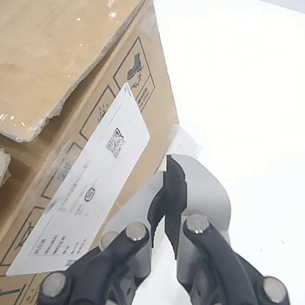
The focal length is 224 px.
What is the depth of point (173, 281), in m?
0.233
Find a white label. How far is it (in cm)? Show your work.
Position in the image: (85, 181)
Edges: (37, 273), (140, 112)
Size in pixels = sqrt((140 - 37)^2 + (273 - 112)^2) = 191 px
Physical size: about 12.9 cm
Depth = focal length * physical size / size in pixels = 224 * 12.9 / 191 = 15.1 cm
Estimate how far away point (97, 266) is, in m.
0.071
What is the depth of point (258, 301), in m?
0.067
